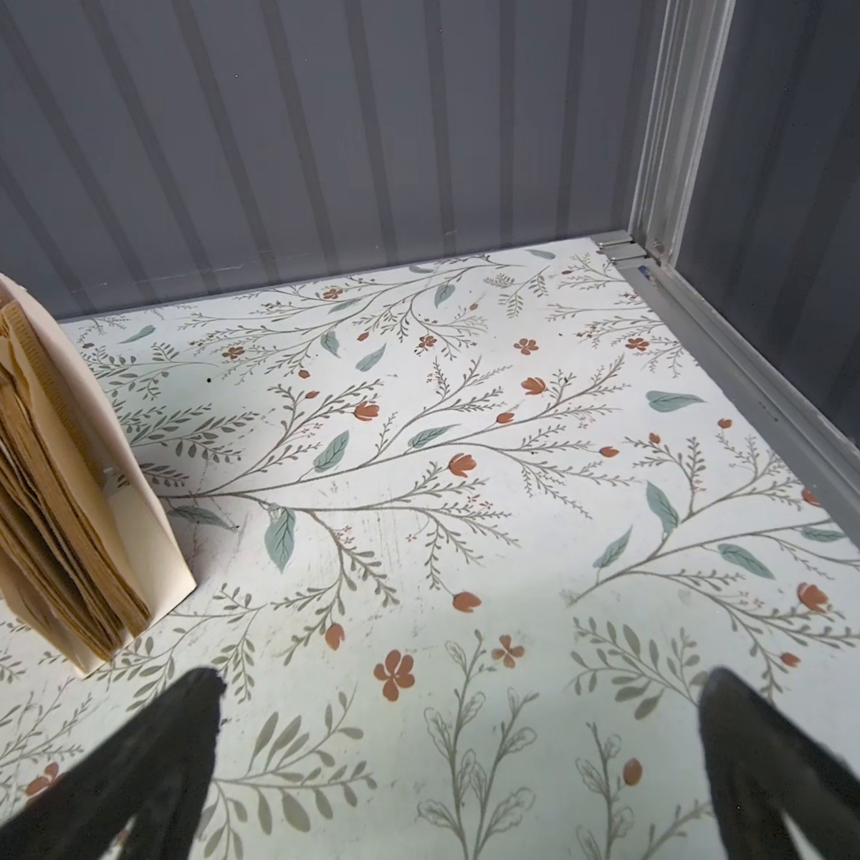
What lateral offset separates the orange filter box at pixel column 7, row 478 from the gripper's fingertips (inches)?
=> 6.6 left
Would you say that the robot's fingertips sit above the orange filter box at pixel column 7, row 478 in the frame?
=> No.
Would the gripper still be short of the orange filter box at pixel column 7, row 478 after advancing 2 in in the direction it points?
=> Yes.
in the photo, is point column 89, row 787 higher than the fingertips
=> No.
